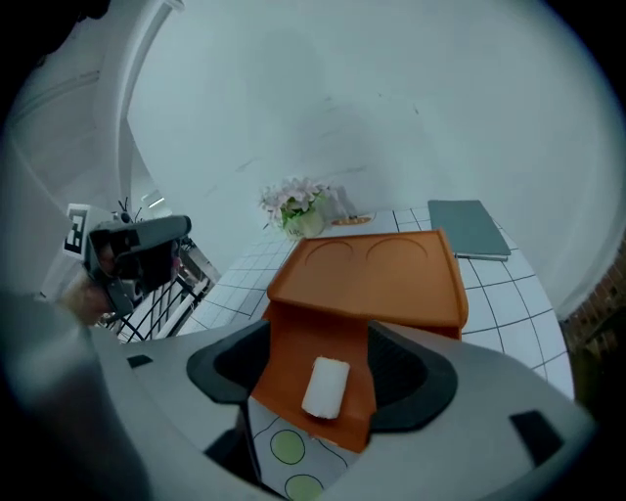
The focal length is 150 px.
Which is at a greater distance from the camera, the spot at 326,382 or the spot at 418,272? Answer: the spot at 418,272
Which is at a greater distance from the camera, the spot at 276,372 or the spot at 407,228? Answer: the spot at 407,228
Which is at a greater distance from the camera, the spot at 305,373 or the spot at 390,177? Answer: the spot at 390,177
camera to the spot at 322,345 distance pls
(in mm) Answer: 195 millimetres
